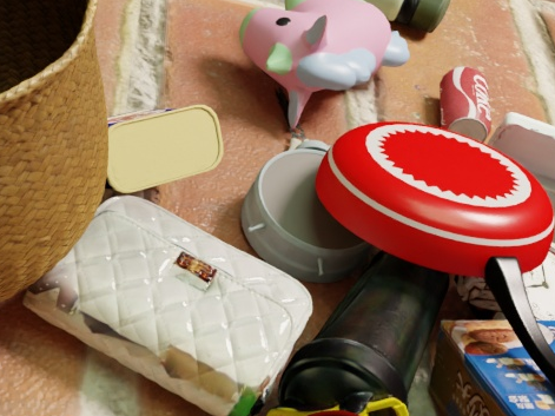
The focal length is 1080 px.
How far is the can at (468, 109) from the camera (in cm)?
117.6
